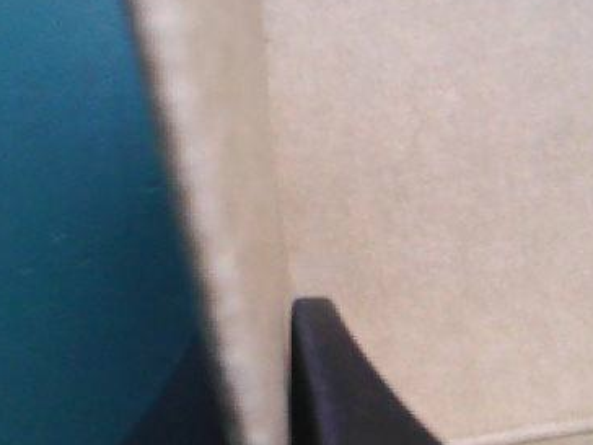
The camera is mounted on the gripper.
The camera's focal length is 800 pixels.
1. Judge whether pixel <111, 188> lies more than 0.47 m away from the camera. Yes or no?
no
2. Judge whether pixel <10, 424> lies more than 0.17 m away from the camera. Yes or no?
yes
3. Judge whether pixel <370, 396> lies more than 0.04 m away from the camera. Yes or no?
yes
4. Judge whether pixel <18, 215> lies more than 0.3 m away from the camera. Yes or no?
no
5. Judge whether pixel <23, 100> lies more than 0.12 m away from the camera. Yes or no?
yes
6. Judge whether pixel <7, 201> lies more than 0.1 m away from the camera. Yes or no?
yes
